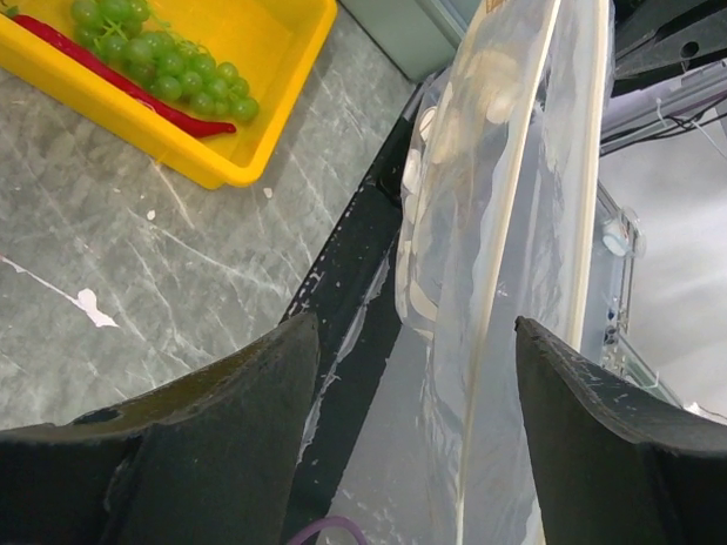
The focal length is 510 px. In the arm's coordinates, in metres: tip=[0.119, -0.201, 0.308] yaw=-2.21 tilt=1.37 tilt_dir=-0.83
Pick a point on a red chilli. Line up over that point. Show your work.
Red chilli: at (79, 54)
Spot straight below the gripper: (129, 412)
Error right in the image ≈ -0.096 m
Error up in the image ≈ 0.231 m
Image right, in the arm's axes = (cos(yaw), sin(yaw)) = (cos(-2.21), sin(-2.21)) = (-0.597, -0.803)
Image up, in the arm's axes = (-sin(yaw), cos(yaw)) = (0.803, -0.597)
Move = error right × image right + error up × image up = -0.096 × (-0.597, -0.803) + 0.231 × (0.803, -0.597) = (0.243, -0.061) m
New position = tip + move = (0.119, -0.201) + (0.243, -0.061) = (0.362, -0.262) m
Length of the move = √(0.243² + (-0.061)²) = 0.251 m
Already lined up (within 0.02 m)? 0.251 ≥ 0.02, so no
